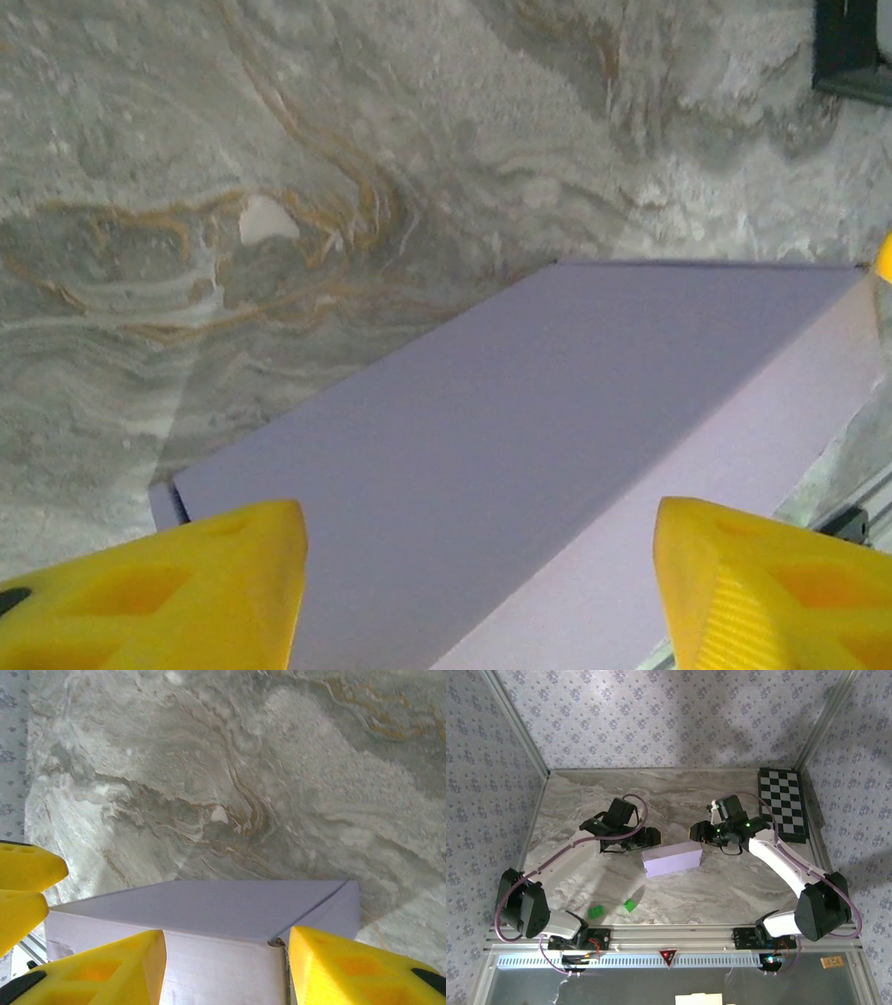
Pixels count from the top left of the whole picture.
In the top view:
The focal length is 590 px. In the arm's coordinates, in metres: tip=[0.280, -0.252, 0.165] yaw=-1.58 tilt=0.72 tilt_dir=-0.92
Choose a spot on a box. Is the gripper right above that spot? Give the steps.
Box: at (508, 430)
Where the gripper would land: (248, 397)
Error right in the picture ~ 0.045 m
Error up in the picture ~ 0.001 m
Picture right, in the arm's axes = (cos(yaw), sin(yaw)) = (cos(-1.58), sin(-1.58)) = (-0.009, -1.000)
Picture up, in the arm's axes = (-sin(yaw), cos(yaw)) = (1.000, -0.009)
Move = error right * picture right + error up * picture up = 0.045 * (-0.009, -1.000) + 0.001 * (1.000, -0.009) = (0.001, -0.045) m
Target = tip + move = (0.280, -0.252) + (0.001, -0.045) = (0.281, -0.297) m
Length of the move = sqrt(0.001**2 + (-0.045)**2) = 0.045 m
Lined up (within 0.02 m)? 0.045 >= 0.02, so no
